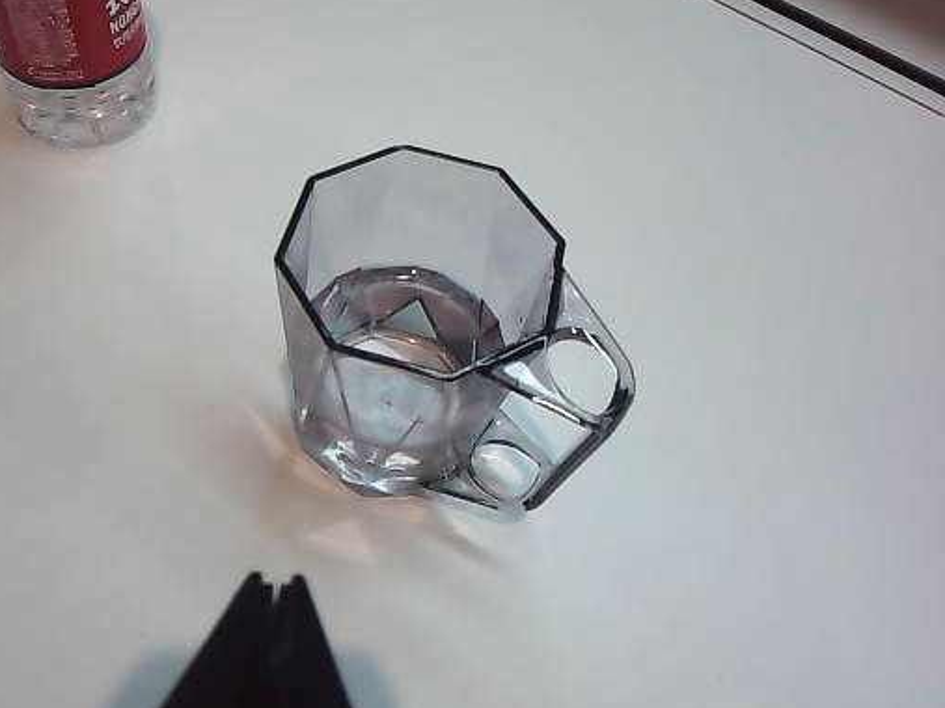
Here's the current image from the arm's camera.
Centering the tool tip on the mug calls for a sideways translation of 3 centimeters to the right.
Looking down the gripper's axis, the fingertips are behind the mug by 19 centimeters.
